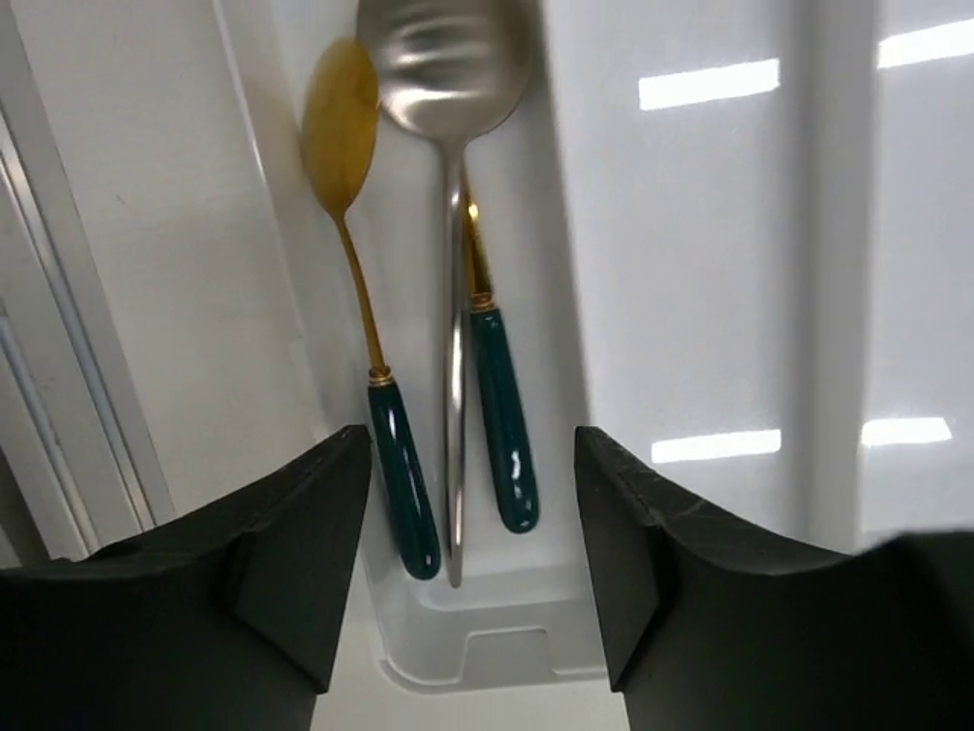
Which half of the picture would contain the gold spoon at <340, 122>, right or left, after a flip that keeps the left and right edges where they are?

left

To find the gold spoon at <340, 122> in a copy of this photo flipped top-to-bottom, should you look on the left or right?

left

